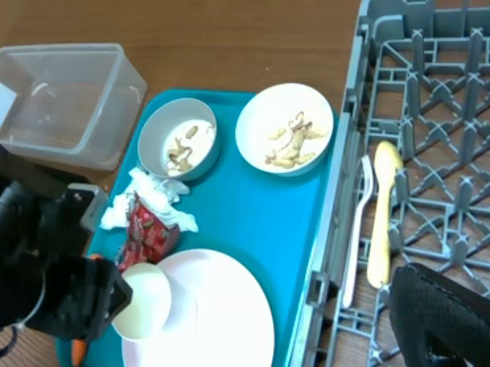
### I need the approach-axis distance from the fingertips to the pale yellow plastic spoon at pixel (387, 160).
32.8 cm

### How far from the tips of my gripper is the red wrapper?
44.3 cm

### Left or right: where is the pale yellow plastic spoon relative to the jaws?
Right

